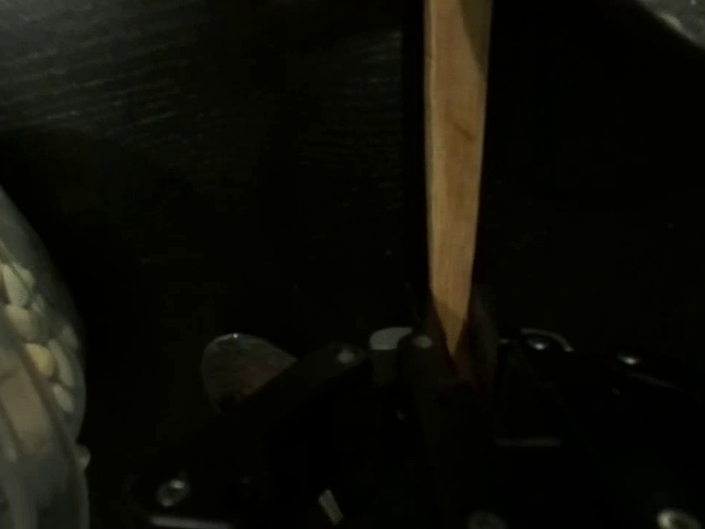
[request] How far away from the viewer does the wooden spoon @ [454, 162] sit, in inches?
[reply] 5.9 inches
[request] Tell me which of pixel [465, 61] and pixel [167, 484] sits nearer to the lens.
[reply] pixel [167, 484]
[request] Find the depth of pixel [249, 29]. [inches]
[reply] 6.4 inches
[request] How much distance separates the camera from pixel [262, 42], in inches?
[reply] 6.5 inches
